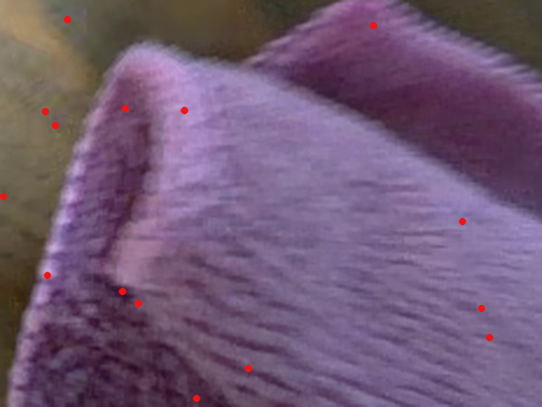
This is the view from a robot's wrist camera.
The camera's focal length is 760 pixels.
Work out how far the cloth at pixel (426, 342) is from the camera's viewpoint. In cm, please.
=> Its depth is about 8.8cm.
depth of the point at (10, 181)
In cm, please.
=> It's about 8.7cm away.
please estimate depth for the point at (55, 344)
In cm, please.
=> 8.4cm, roughly.
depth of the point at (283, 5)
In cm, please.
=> The depth is 9.8cm.
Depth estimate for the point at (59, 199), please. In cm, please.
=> Roughly 8.9cm.
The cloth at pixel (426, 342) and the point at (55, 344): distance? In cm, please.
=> About 4.3cm, straight-line.
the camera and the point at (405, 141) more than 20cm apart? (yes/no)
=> no
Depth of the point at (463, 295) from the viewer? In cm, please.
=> 9.1cm, roughly.
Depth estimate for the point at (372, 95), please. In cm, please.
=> I'd estimate 10.1cm.
